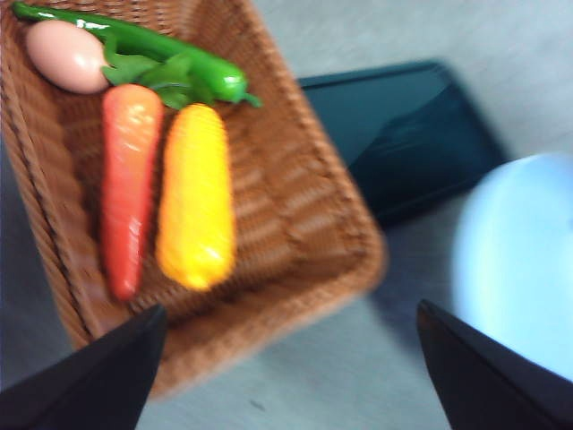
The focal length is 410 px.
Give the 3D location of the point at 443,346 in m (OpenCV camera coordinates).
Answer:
(0.038, 0.033, 0.103)

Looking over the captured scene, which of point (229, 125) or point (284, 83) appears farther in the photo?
point (229, 125)

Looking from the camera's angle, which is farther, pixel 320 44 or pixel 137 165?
pixel 320 44

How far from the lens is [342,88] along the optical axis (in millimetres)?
433

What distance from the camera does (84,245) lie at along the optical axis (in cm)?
23.7

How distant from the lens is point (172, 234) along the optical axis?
0.827 ft

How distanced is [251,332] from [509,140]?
1.408 feet

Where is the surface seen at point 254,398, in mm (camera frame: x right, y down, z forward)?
(-26, 125, 279)

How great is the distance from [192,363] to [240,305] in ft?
0.20

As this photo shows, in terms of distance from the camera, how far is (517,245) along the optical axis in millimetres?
367

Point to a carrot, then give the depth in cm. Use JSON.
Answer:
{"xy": [127, 179], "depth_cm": 26.4}

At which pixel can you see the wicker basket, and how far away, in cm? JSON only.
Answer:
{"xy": [295, 224], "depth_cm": 32.2}

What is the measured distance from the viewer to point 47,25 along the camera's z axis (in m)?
0.28

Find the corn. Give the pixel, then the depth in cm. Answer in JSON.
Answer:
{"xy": [195, 207], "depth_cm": 25.8}

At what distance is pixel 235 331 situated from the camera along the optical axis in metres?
0.23

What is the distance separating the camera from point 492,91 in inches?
21.15

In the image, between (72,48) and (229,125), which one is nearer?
(72,48)

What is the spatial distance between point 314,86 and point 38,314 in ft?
1.02

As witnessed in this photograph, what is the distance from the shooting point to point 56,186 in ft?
0.78

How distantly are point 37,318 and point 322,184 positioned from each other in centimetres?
20.7
